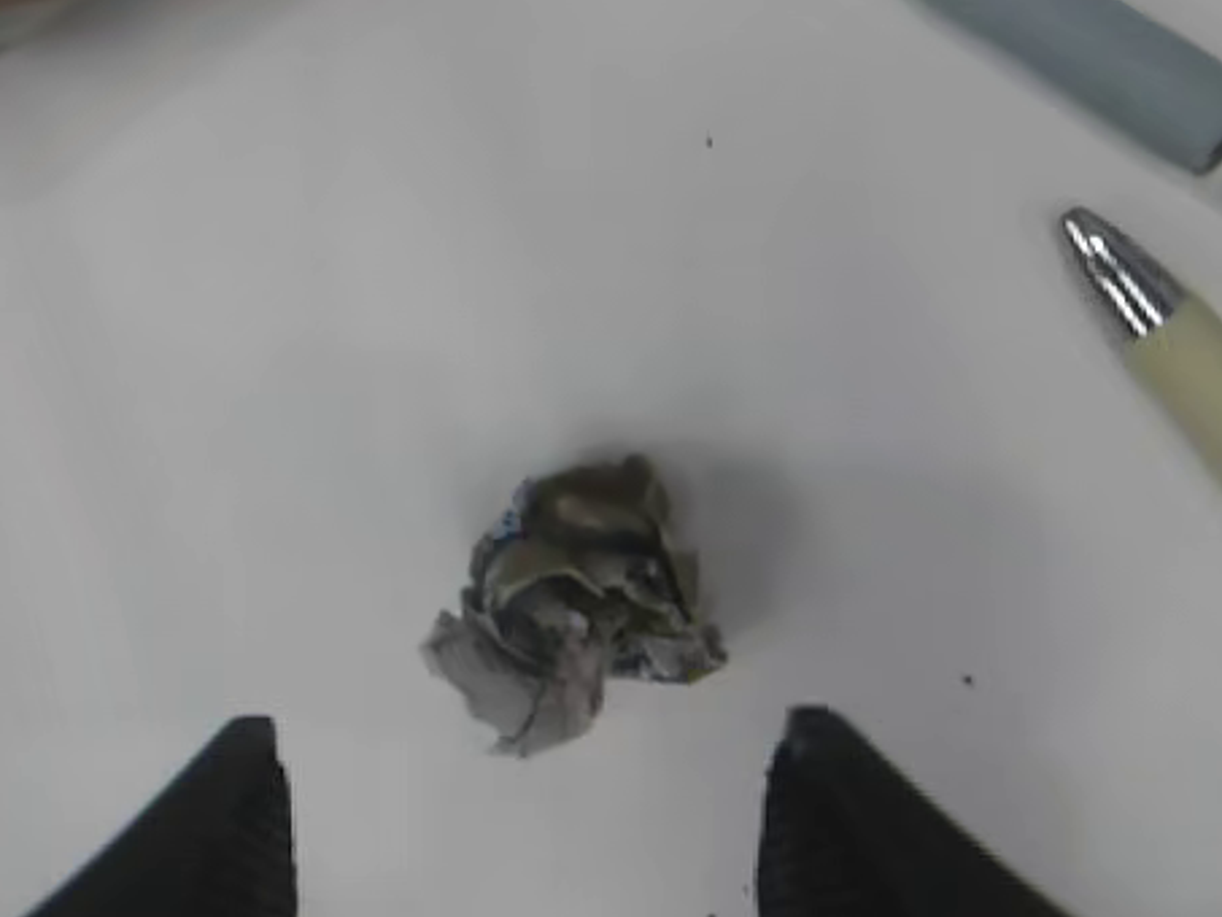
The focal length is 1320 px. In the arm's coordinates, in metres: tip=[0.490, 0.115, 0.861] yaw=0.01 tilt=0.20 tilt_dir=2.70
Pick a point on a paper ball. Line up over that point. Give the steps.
Paper ball: at (578, 605)
Going straight down, the gripper lands at: (576, 559)
Offset right in the picture ≈ 0.001 m
Offset up in the picture ≈ -0.005 m
Picture right, in the arm's axes = (cos(yaw), sin(yaw)) = (cos(0.01), sin(0.01)) = (1.000, 0.010)
Picture up, in the arm's axes = (-sin(yaw), cos(yaw)) = (-0.010, 1.000)
Move = offset right × picture right + offset up × picture up = 0.001 × (1.000, 0.010) + (-0.005) × (-0.010, 1.000) = (0.001, -0.005) m
Goal = tip + move = (0.490, 0.115) + (0.001, -0.005) = (0.491, 0.110) m
Length of the move = √(0.001² + (-0.005)²) = 0.005 m
Lined up before moving (within 0.02 m)? 0.005 < 0.02, so yes
